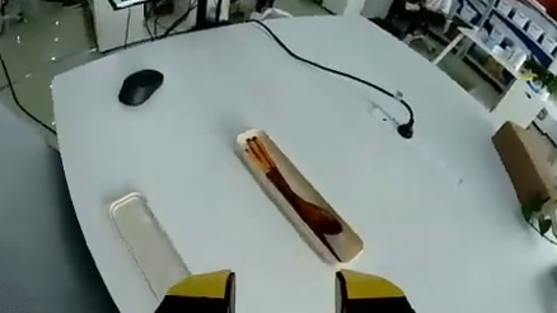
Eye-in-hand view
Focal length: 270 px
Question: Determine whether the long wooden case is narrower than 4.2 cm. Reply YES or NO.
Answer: NO.

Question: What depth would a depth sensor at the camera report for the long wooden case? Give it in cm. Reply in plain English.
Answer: 37.2 cm, roughly.

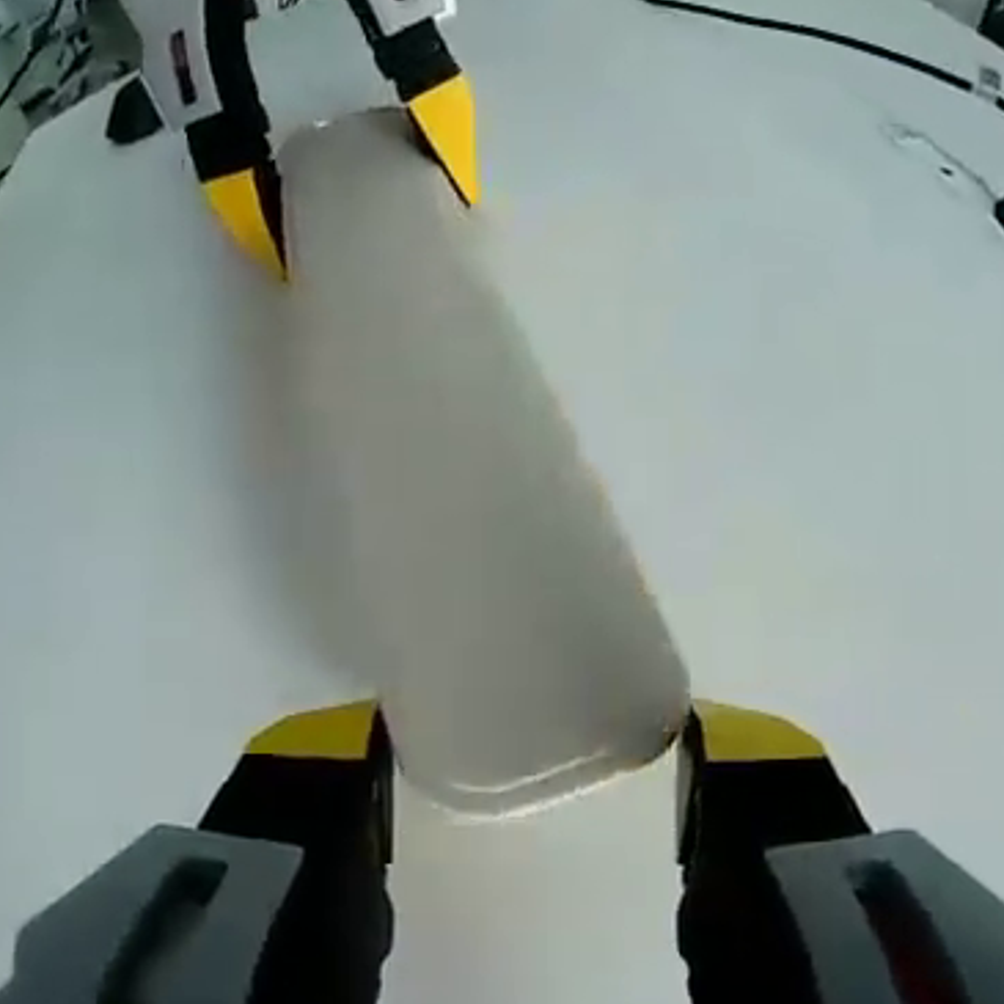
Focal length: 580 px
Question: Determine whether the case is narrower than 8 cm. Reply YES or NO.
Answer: YES.

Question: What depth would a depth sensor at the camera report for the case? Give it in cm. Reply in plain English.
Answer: 11.6 cm, roughly.

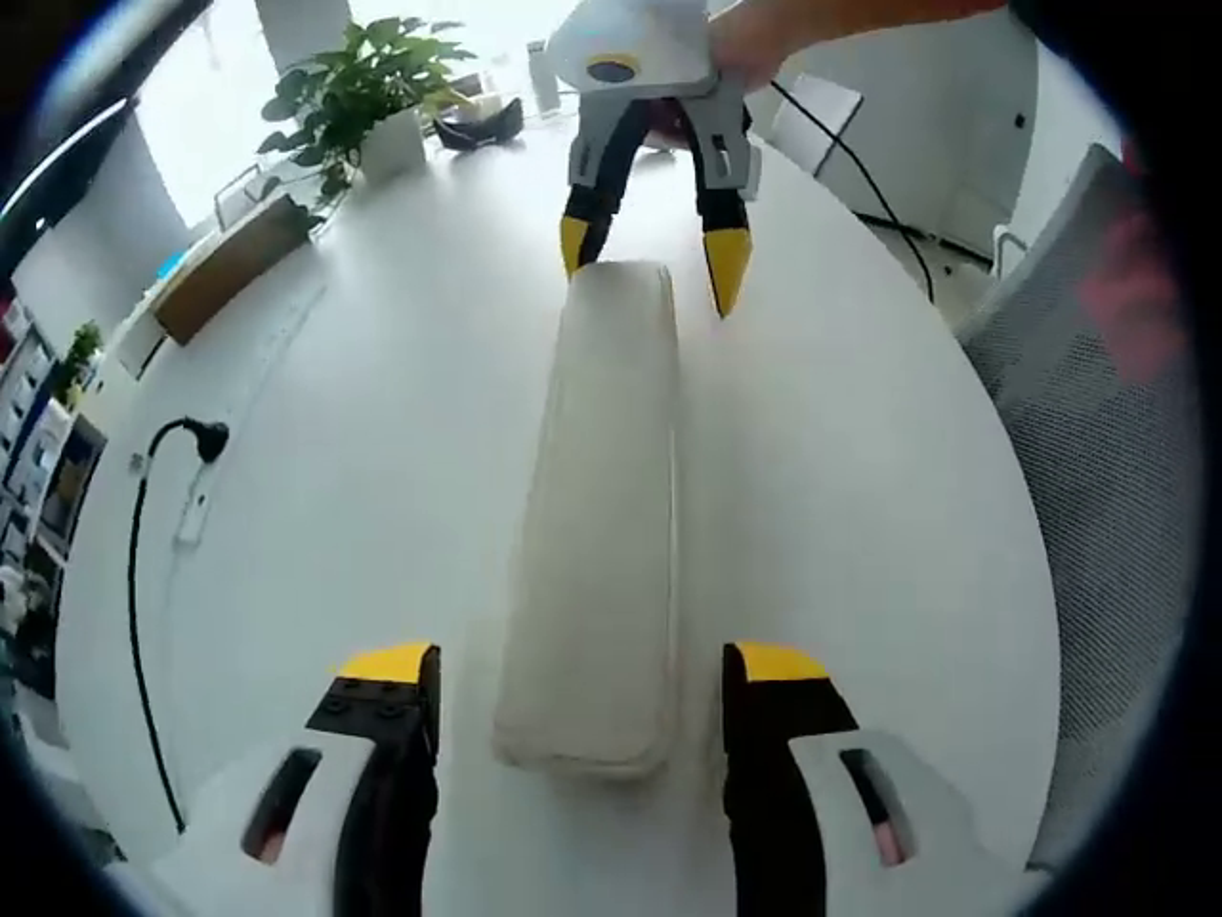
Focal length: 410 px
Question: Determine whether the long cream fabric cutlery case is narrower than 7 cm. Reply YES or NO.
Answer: YES.

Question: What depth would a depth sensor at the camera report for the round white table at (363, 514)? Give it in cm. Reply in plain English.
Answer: 18.3 cm, roughly.

